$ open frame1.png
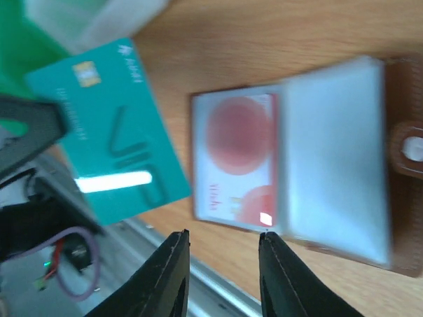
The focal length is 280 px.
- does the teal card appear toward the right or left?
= left
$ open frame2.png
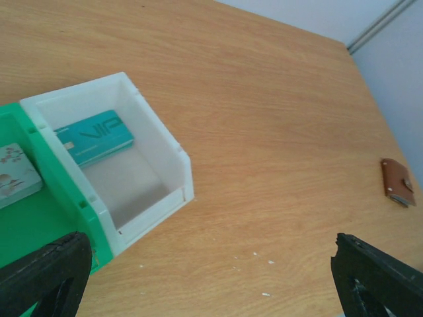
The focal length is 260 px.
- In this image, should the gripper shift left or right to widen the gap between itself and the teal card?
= right
